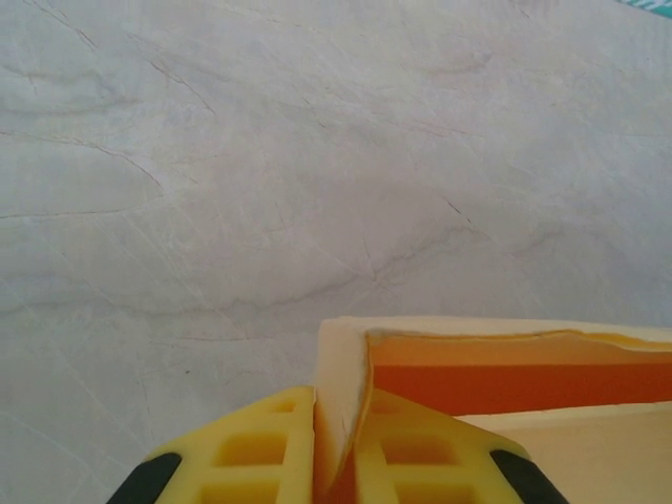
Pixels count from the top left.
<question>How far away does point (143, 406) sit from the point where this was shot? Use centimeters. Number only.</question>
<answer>16.9</answer>
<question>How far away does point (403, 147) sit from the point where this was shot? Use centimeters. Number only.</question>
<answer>24.9</answer>
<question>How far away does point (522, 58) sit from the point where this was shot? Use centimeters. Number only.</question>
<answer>30.5</answer>
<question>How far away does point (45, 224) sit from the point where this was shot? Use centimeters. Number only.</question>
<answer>19.0</answer>
